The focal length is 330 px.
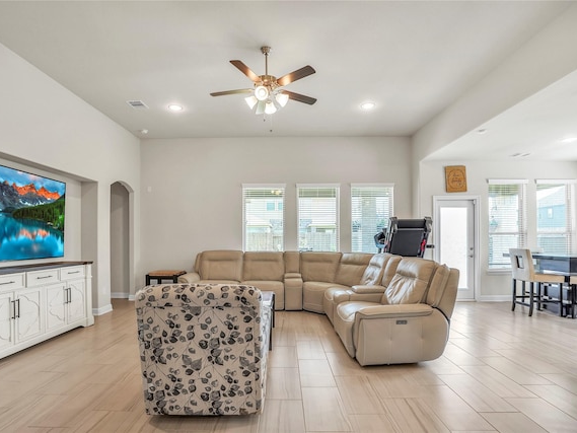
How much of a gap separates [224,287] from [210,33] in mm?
2461

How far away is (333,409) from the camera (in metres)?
2.42

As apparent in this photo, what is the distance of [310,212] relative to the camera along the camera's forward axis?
666 cm

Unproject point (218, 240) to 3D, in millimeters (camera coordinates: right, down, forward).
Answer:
(-1396, 485, 6579)

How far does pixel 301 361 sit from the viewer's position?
131 inches

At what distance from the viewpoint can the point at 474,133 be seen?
4708 mm

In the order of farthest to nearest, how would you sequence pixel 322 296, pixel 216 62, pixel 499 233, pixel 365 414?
1. pixel 499 233
2. pixel 322 296
3. pixel 216 62
4. pixel 365 414

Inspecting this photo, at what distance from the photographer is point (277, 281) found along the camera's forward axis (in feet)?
19.4

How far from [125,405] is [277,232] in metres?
4.44

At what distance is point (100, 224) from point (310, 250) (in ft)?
12.3

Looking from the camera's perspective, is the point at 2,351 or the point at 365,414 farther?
the point at 2,351

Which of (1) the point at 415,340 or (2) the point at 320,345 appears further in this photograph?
(2) the point at 320,345

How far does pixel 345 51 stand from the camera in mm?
3496

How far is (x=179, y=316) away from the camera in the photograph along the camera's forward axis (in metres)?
2.09

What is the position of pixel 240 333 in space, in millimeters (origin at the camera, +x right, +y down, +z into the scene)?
(-308, 751, 2132)

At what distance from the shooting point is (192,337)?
212 centimetres

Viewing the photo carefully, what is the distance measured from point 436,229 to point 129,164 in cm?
595

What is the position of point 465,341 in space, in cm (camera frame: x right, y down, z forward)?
(213, 150, 406)

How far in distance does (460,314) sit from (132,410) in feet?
16.1

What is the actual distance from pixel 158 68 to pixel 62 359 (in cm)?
331

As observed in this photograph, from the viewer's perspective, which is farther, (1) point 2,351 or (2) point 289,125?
(2) point 289,125

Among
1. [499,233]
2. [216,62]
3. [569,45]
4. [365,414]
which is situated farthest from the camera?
[499,233]

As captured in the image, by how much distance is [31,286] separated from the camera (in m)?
3.58
